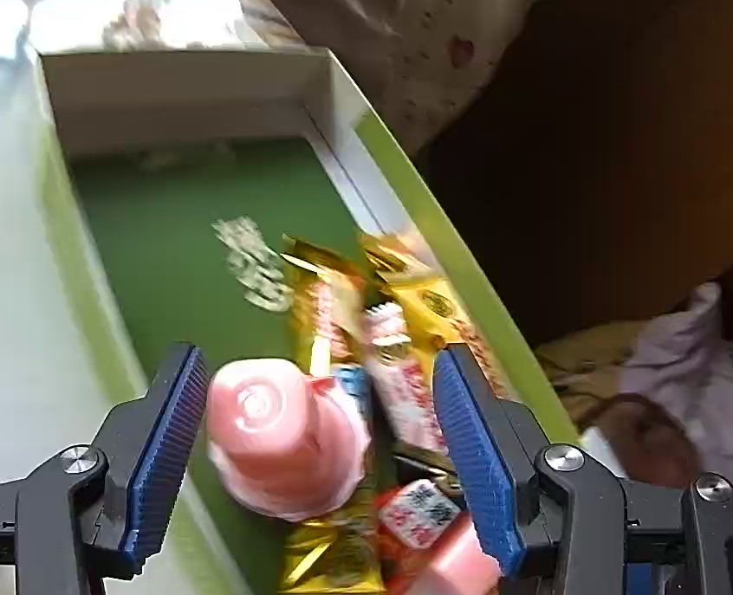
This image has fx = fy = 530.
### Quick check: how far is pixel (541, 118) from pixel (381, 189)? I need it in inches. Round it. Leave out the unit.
29

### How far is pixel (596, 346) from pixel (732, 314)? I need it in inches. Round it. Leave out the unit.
17

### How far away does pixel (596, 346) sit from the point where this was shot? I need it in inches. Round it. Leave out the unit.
35

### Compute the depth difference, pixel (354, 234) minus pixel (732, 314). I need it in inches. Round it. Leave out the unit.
-30

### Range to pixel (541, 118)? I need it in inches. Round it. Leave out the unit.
34

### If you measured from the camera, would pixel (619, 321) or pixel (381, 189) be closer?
pixel (381, 189)

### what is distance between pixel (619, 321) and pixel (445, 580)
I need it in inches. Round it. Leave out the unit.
35

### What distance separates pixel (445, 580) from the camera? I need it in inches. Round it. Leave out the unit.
6

